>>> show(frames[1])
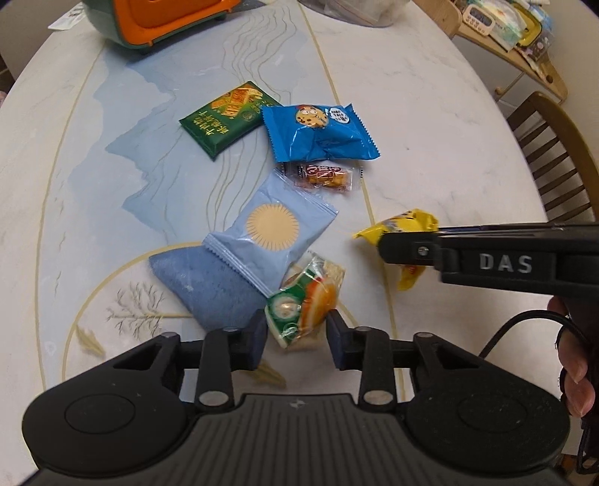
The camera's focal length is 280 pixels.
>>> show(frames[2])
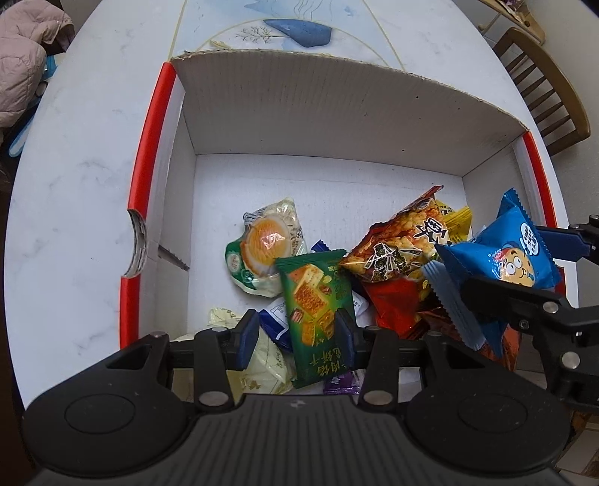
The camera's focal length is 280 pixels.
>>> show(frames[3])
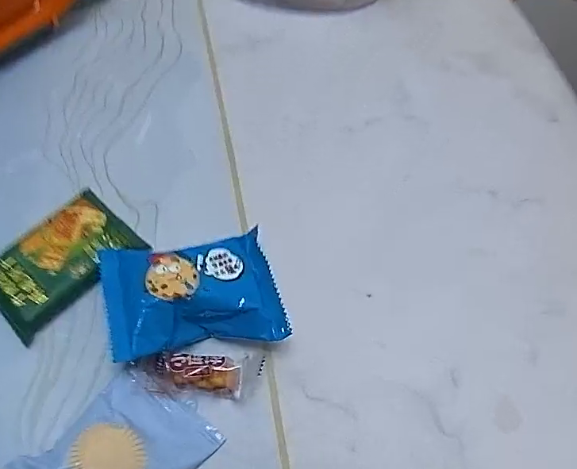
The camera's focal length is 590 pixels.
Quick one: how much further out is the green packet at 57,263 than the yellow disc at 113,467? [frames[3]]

5.3 cm behind.

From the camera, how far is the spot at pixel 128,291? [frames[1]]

It's about 17.5 cm away.

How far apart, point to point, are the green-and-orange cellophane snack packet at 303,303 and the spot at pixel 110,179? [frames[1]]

Looks like 18.8 cm.

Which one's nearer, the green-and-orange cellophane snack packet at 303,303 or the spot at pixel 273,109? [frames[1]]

Going with the green-and-orange cellophane snack packet at 303,303.

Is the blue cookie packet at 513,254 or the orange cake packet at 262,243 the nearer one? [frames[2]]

The blue cookie packet is in front.

